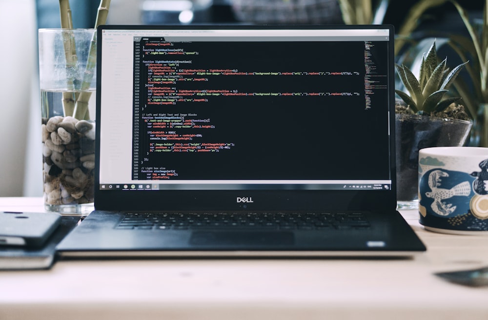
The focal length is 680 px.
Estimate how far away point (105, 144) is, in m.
0.821
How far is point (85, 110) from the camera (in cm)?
86.0
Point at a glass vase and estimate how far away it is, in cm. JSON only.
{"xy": [68, 118], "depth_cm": 85.4}
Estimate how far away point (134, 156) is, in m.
0.820
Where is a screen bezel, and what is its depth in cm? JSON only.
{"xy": [246, 195], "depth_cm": 81.9}
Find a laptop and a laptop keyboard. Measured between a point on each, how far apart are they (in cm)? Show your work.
Laptop: at (244, 142), depth ≈ 82.1 cm
Laptop keyboard: at (244, 220), depth ≈ 76.7 cm
Offset across the image ≈ 8.9 cm
Depth offset = 82.1 - 76.7 = 5.4 cm
Distance = √(offset across the image² + depth offset²) = √(8.9² + 5.4²) = 10.4 cm
